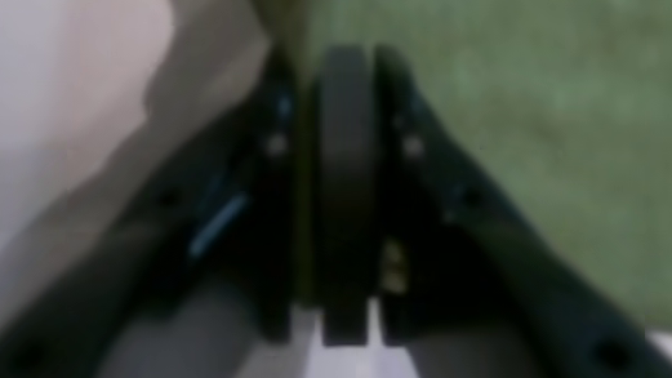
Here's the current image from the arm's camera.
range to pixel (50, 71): 114 millimetres
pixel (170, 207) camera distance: 83 millimetres
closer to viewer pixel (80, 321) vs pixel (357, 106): Pixel (80, 321)
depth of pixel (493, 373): 75 millimetres
